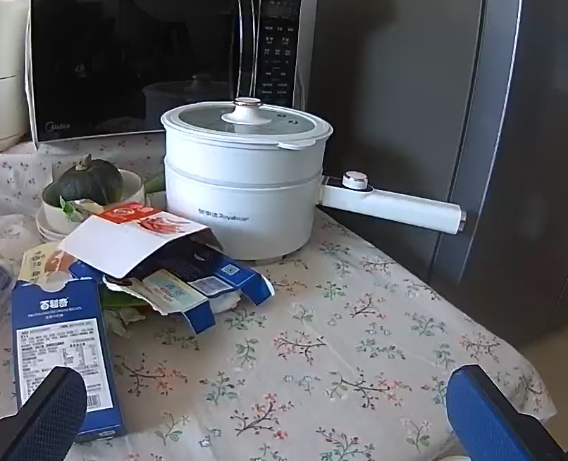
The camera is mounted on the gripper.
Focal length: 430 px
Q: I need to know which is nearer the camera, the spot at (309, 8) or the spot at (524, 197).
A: the spot at (524, 197)
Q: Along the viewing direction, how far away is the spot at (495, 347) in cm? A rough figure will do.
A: 46 centimetres
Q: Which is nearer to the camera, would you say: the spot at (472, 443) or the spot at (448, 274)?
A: the spot at (472, 443)
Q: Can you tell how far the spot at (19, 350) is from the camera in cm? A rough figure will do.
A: 32 centimetres
